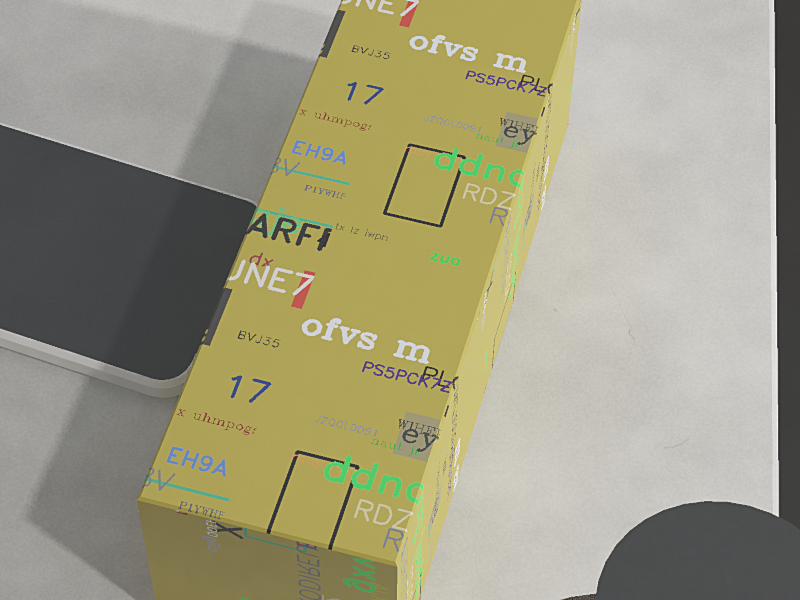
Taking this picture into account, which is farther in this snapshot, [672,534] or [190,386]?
[190,386]

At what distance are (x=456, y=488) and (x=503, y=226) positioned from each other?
3.15 inches

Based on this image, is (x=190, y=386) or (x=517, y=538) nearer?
(x=190, y=386)

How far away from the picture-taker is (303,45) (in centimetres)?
71.6

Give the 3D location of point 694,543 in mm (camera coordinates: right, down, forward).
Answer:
(35, 29, 256)

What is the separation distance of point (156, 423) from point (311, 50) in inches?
5.98

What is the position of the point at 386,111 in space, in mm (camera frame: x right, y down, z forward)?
(-4, -54, 615)

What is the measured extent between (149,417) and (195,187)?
0.080 meters

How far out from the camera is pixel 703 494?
618mm

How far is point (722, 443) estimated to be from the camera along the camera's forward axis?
62.8cm

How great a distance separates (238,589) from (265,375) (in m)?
0.057

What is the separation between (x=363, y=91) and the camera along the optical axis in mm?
620

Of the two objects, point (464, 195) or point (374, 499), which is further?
point (464, 195)

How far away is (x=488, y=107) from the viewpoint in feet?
2.022

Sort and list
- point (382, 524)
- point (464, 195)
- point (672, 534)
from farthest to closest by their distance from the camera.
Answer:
point (464, 195), point (382, 524), point (672, 534)

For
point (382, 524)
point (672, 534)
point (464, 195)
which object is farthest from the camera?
point (464, 195)

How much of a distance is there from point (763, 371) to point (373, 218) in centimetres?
13.3

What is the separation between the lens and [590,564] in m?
0.605

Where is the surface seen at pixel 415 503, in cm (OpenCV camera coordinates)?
(0.4, 5.1, 54.1)

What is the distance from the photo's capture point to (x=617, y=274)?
2.174 feet

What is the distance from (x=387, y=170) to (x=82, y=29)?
165 mm

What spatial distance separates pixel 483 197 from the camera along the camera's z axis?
0.598 m

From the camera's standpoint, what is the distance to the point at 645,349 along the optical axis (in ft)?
2.122
